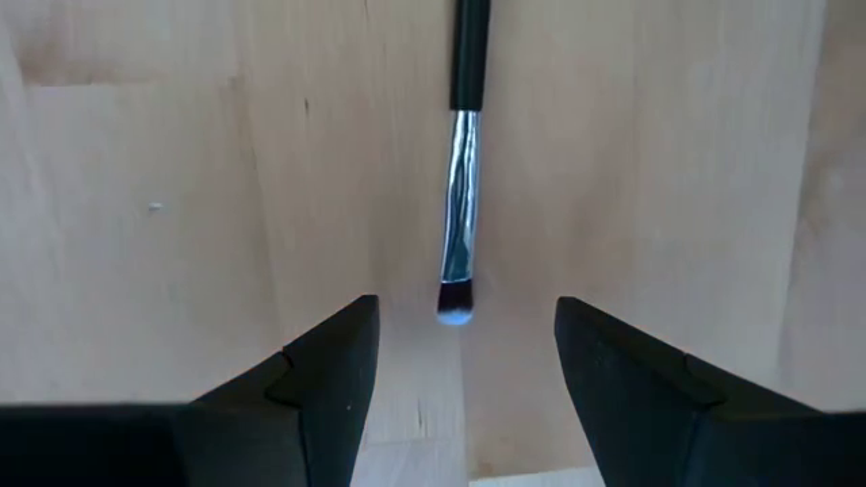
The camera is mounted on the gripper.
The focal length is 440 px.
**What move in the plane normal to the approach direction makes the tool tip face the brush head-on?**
Needs 0.005 m to the left and 0.026 m up to point at the brush.

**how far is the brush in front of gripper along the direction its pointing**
It's 0.009 m.

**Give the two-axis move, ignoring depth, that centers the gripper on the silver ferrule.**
0.002 m to the left and 0.034 m up should do it.

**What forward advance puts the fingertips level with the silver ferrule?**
The silver ferrule is 0.010 m ahead.

